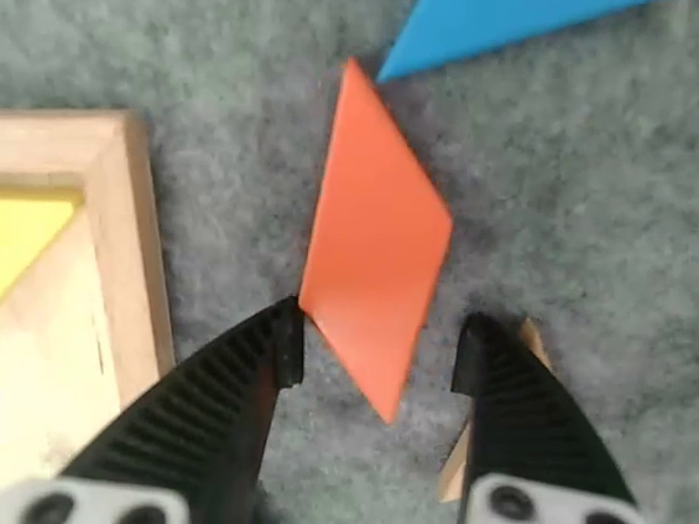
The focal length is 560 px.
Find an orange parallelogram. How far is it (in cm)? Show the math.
Location: (375, 238)
Endpoints: (313, 229), (445, 255)
Span in the image = sqrt((445 - 313)**2 + (255 - 229)**2) = 135 px
Physical span ~ 2.6 cm
Depth = focal length * physical span / span in the image = 560 * 2.6 / 135 = 10.8 cm
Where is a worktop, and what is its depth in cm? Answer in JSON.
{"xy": [577, 179], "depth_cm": 10.8}
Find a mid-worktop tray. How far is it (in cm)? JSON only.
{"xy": [131, 238], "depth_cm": 10.8}
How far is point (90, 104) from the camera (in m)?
0.110
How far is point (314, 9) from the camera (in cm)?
10.1
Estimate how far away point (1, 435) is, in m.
0.137
